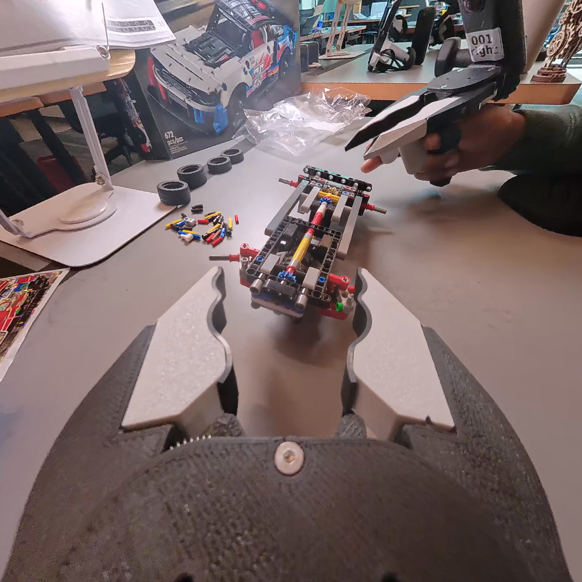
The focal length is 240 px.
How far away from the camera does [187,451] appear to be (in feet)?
0.167

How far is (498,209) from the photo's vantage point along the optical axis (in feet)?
1.024

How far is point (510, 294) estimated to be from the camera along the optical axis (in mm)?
221

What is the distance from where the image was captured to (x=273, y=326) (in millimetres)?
213

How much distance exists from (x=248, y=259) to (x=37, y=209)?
0.411 meters

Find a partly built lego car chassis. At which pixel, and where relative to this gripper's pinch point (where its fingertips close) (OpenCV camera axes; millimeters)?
(315, 242), offset (20, -25, 46)

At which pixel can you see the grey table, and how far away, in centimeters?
(441, 315), 21.1 centimeters

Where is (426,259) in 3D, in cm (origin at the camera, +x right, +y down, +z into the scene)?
(14.4, -3.3, 25.9)

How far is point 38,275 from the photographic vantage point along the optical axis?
0.897 feet

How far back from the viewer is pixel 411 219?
12.14 inches

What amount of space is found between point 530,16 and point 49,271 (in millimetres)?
937

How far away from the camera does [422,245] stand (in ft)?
0.902

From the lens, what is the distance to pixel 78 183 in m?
1.564

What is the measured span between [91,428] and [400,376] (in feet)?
0.267

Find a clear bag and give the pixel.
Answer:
(302, 119)

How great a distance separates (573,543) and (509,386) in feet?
0.252

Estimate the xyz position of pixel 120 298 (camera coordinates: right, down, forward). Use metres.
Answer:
(-0.171, 0.007, 0.246)

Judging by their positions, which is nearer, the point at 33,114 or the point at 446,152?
the point at 446,152

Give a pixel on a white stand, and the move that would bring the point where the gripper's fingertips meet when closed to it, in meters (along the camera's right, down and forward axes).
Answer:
(85, 214), offset (-0.285, -0.092, 0.186)

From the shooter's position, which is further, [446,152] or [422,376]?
[446,152]

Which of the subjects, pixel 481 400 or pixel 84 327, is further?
pixel 84 327
